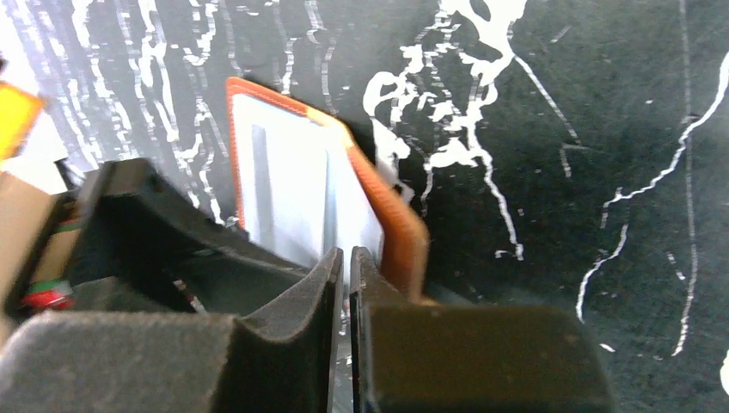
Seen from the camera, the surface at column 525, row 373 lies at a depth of 0.030 meters.
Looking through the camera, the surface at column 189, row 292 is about 0.180 meters away.
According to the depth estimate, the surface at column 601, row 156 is 0.111 meters from the camera.
